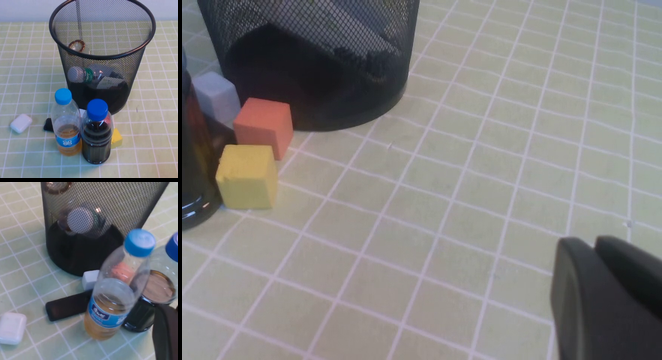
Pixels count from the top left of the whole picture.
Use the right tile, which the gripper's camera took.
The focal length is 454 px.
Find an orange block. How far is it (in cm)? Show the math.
Pixel: (263, 127)
Opposite edges: (238, 113), (292, 136)
Size in the image = √((292 − 238)² + (136 − 113)²) = 59 px
Physical size ≈ 5.1 cm
Depth = focal length × physical size / size in the image = 454 × 5.1 / 59 = 39.2 cm
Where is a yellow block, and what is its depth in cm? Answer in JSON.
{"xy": [247, 175], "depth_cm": 34.2}
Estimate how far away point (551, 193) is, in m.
0.413
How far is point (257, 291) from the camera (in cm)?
31.9
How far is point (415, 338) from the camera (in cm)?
30.8
